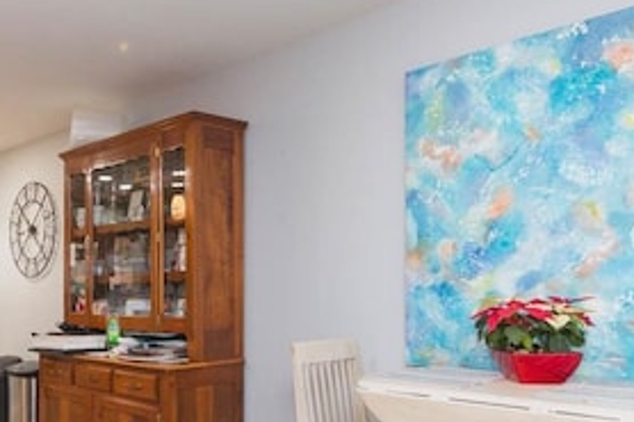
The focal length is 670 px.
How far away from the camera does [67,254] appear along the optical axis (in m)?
3.89

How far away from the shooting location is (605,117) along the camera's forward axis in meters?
2.45

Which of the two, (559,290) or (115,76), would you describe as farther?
(115,76)

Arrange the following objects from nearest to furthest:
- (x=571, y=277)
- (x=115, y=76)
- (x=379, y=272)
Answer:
(x=571, y=277) < (x=379, y=272) < (x=115, y=76)

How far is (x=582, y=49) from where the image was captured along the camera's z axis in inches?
99.4

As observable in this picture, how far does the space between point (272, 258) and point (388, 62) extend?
100 centimetres

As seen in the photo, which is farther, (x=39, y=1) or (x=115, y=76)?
(x=115, y=76)

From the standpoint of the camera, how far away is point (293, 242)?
3.21 meters

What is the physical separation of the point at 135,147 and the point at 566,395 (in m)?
2.33

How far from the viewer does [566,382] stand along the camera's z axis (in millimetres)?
2220

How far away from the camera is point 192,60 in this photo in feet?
11.4

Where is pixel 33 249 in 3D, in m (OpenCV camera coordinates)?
(-2.16, 0.28, 4.82)

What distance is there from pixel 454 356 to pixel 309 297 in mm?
751

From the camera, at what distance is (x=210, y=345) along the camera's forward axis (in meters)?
3.17

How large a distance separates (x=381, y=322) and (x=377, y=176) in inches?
24.0

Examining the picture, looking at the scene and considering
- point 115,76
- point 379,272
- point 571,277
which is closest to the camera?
point 571,277

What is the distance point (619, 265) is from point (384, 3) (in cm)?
138

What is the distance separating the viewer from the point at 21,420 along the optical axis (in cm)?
420

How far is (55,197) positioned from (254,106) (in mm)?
1995

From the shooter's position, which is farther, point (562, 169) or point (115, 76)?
point (115, 76)

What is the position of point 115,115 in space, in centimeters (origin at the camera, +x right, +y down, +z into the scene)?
(-126, -60, 411)

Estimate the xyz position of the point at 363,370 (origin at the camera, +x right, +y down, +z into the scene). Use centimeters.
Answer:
(19, 68, 289)

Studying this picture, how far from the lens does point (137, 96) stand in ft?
13.1
